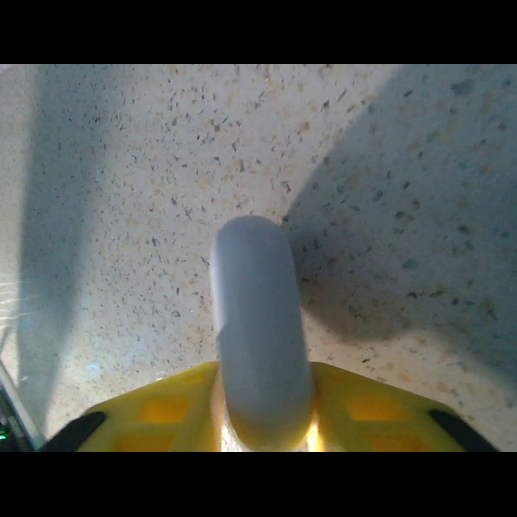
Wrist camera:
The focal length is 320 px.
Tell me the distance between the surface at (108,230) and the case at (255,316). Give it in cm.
Best guess: 15.1 cm.
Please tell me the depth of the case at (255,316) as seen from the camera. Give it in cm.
Approximately 7.7 cm.
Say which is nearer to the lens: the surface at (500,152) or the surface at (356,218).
The closer one is the surface at (500,152).
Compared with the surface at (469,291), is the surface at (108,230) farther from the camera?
yes
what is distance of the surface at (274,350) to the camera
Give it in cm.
7.6 cm or so.
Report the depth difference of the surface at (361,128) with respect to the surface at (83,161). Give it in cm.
About -11.7 cm.
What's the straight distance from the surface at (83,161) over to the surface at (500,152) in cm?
About 22.1 cm, straight-line.
